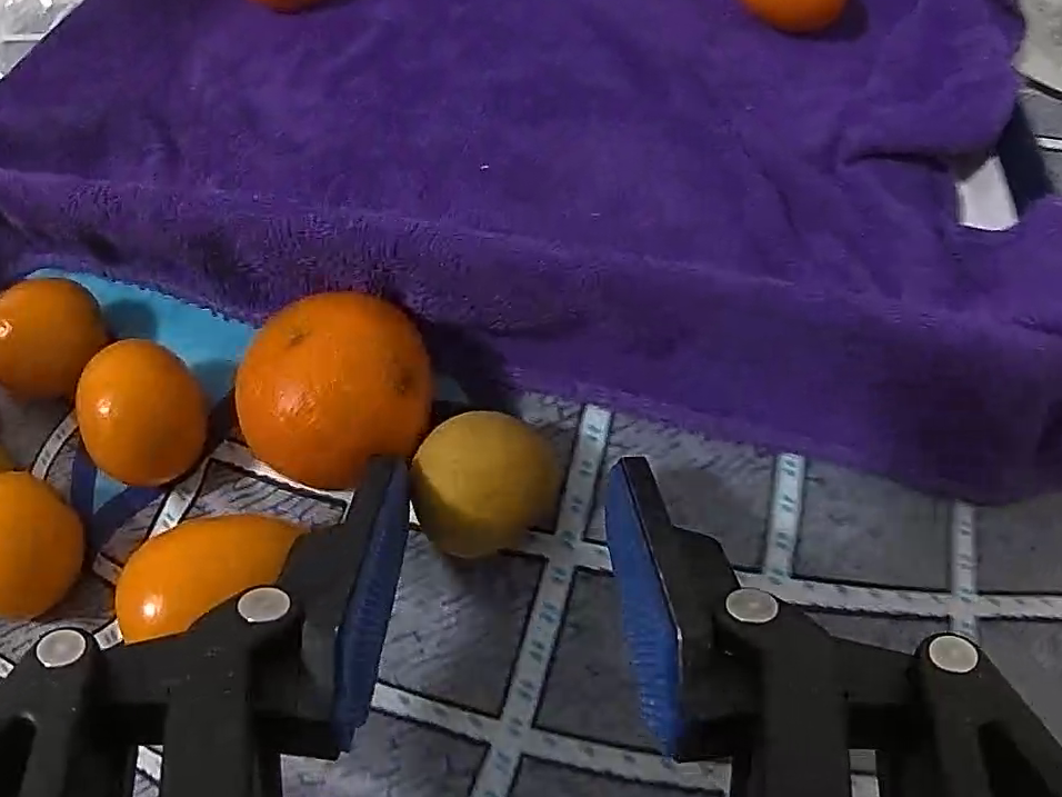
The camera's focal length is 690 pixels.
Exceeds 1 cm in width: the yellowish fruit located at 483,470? yes
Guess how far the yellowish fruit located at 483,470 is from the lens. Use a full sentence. The yellowish fruit located at 483,470 is at a depth of 11.6 cm.
